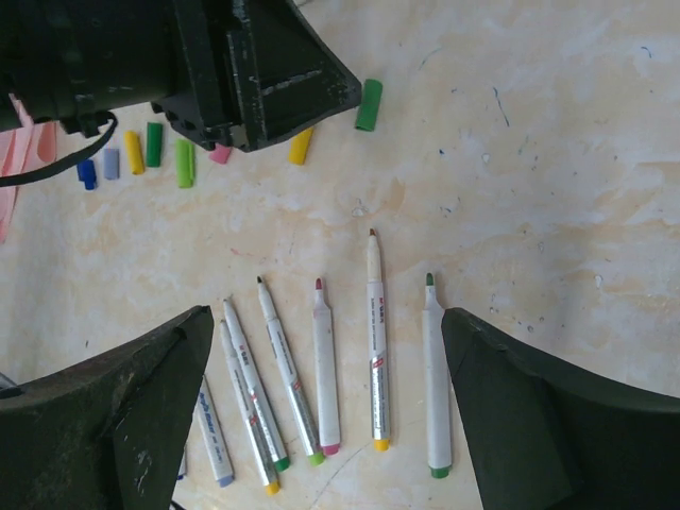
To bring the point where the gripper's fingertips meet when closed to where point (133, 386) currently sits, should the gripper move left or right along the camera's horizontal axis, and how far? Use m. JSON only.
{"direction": "left", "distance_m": 0.041}

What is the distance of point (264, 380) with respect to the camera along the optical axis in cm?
30.5

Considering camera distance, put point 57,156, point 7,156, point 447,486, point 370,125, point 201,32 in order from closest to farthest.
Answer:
point 201,32 → point 447,486 → point 370,125 → point 57,156 → point 7,156

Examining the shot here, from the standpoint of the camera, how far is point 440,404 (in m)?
0.230

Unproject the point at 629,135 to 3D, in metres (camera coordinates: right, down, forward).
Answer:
(0.137, -0.058, 0.194)

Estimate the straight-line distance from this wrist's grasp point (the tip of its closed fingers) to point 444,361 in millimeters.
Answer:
111

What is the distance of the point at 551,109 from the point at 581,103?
0.044ft

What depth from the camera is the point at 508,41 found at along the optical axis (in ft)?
0.736

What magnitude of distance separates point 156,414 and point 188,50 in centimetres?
12.6

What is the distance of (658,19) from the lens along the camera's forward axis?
190 mm

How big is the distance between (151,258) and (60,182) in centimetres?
20.0

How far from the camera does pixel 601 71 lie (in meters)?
0.201

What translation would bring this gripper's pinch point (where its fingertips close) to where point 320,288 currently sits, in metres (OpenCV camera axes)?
(-0.009, 0.000, 0.127)

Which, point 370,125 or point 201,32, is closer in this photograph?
point 201,32

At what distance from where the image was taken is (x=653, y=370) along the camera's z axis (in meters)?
0.186

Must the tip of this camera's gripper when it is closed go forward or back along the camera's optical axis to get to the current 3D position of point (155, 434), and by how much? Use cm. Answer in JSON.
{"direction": "back", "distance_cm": 4.8}

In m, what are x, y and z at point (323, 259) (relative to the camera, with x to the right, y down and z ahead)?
(-0.011, 0.001, 0.282)

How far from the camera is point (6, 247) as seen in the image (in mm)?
548

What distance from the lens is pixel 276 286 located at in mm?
303

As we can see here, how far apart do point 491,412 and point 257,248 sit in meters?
0.236

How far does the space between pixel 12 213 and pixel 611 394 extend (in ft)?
2.215

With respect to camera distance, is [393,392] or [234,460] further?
[234,460]

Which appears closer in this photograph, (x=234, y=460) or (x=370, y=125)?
(x=370, y=125)

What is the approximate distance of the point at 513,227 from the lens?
0.720 ft

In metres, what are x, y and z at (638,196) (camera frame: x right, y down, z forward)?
(0.139, -0.029, 0.192)

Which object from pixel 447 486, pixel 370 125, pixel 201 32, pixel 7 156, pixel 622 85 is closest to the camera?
pixel 201 32
